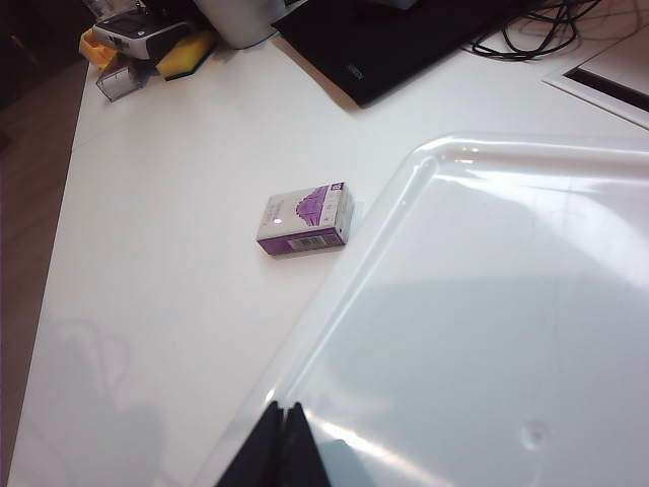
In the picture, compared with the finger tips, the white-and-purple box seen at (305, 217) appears higher.
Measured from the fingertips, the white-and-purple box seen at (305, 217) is 29 centimetres away.
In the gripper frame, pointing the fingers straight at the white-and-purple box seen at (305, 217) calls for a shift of 2 centimetres left and 10 centimetres down.
